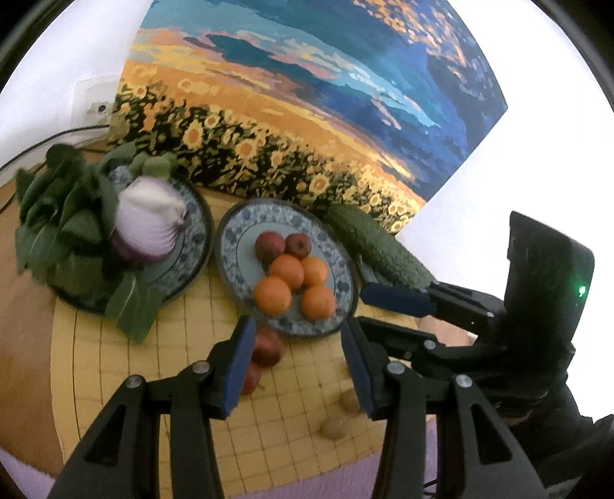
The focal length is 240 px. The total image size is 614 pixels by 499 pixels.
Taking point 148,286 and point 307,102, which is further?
point 307,102

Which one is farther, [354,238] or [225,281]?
[354,238]

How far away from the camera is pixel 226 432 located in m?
0.138

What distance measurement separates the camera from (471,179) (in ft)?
1.090

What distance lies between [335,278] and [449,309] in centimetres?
15.5

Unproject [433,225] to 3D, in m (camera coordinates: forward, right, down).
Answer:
(0.419, 0.280, -0.075)

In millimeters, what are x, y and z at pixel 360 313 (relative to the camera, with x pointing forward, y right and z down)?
(291, 83, 66)

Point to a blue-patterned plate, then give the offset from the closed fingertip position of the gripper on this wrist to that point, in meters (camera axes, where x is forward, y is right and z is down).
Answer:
(238, 246), offset (0.104, -0.059, -0.051)

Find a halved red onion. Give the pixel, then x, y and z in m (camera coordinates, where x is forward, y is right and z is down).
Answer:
(150, 223), at (0.141, -0.103, -0.027)

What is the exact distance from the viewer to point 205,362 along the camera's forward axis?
0.080m

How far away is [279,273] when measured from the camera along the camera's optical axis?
0.215m

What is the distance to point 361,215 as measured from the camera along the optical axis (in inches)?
13.00

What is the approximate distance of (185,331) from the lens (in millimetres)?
168

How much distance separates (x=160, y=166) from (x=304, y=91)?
163mm

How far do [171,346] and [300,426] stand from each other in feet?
0.419

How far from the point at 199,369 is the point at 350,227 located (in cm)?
25.9

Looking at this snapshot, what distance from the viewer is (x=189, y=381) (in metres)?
0.067

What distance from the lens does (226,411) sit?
0.066m

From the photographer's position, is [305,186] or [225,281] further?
[305,186]
